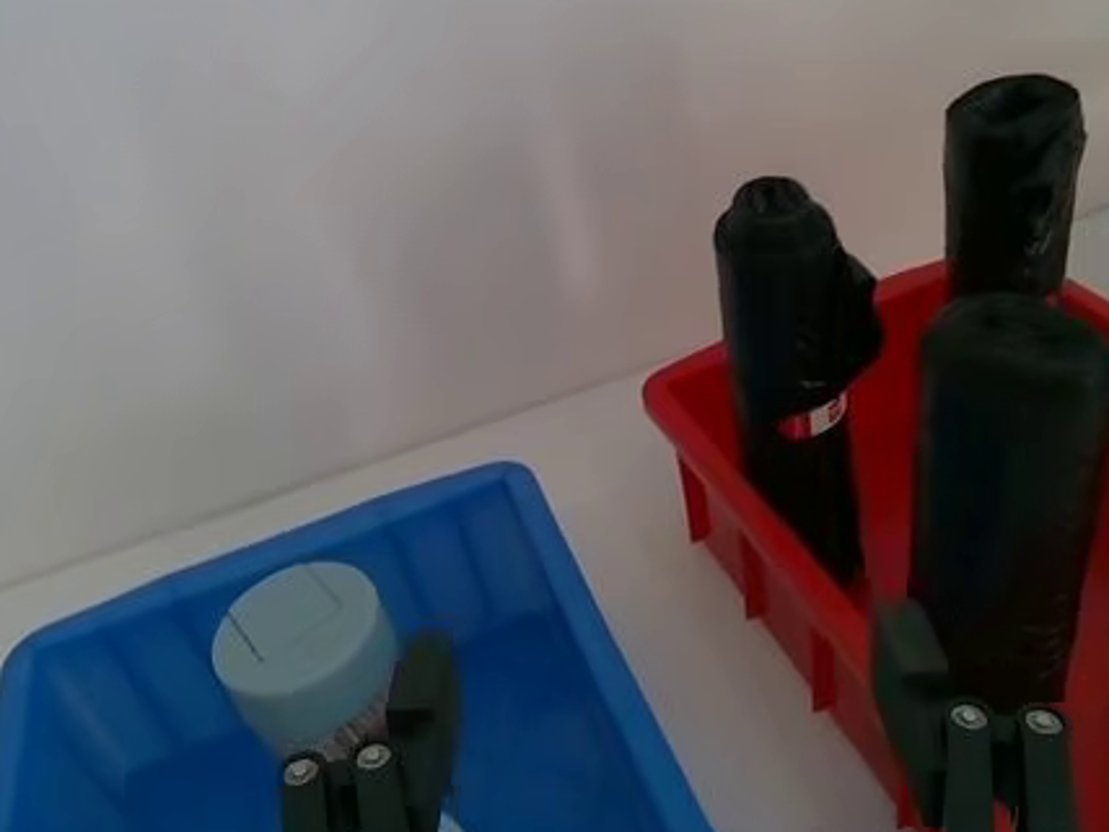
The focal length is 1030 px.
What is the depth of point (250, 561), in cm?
34.0
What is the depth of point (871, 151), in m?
0.514
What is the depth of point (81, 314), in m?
0.408
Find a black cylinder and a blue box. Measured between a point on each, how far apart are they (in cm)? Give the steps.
Black cylinder: at (1017, 374), depth ≈ 21.9 cm
Blue box: at (130, 789), depth ≈ 34.7 cm
Difference in the image plane ≈ 29.4 cm
Depth difference = 34.7 - 21.9 = 12.8 cm
Total distance = √(difference in the image plane² + depth difference²) = √(29.4² + 12.8²) = 32.1 cm
